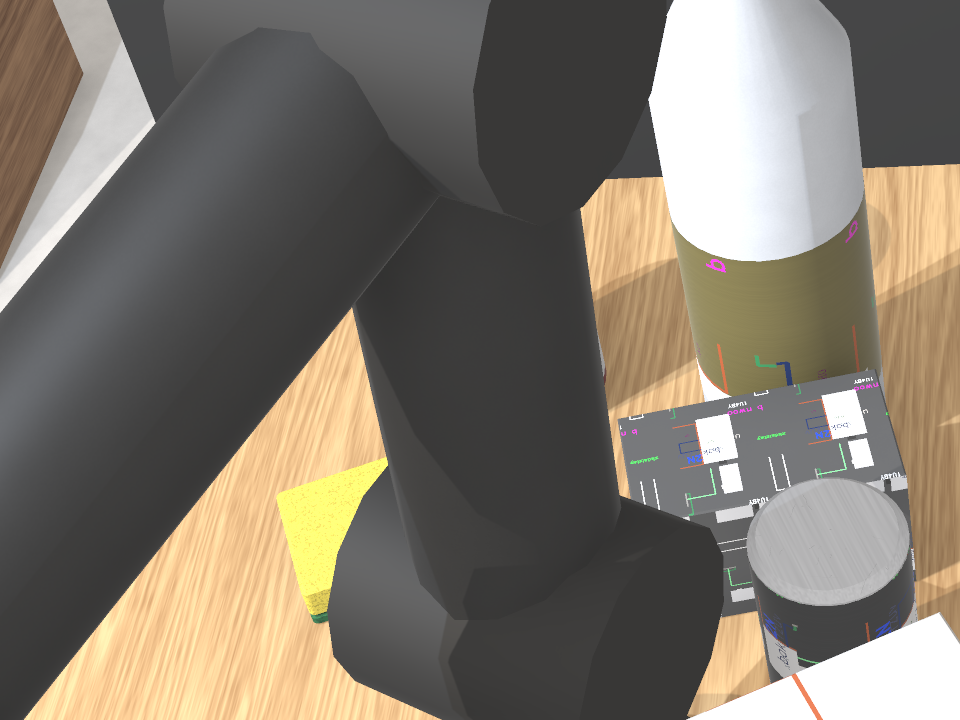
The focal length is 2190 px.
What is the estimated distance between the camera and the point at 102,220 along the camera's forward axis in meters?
0.608

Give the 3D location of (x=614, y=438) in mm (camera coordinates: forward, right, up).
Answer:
(1113, 68, -40)

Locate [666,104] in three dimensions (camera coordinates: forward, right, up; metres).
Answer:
(0.920, 0.078, 0.107)

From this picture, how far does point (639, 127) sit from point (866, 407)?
1.413 feet

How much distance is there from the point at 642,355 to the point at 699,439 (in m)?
0.157

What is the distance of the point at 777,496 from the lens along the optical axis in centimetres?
90.9

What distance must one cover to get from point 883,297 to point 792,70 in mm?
273

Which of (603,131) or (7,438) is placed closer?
(7,438)

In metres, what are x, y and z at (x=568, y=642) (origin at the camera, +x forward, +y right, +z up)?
(0.748, 0.030, -0.096)

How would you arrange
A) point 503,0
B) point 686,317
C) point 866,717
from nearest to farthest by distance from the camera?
point 503,0 < point 866,717 < point 686,317

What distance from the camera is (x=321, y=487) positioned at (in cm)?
109.5

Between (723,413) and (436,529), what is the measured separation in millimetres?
294

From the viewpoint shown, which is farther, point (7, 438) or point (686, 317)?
point (686, 317)

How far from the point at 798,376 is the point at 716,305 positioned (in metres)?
0.054

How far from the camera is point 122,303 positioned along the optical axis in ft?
1.954

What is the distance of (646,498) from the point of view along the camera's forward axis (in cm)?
98.0

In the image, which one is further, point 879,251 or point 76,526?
point 879,251

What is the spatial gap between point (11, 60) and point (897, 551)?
1695 millimetres

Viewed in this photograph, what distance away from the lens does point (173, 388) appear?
596mm

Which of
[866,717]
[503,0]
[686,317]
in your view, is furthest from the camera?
[686,317]

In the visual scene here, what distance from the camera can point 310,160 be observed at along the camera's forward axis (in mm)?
602

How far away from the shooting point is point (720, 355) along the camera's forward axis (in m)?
1.019

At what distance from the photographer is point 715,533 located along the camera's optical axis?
979 mm
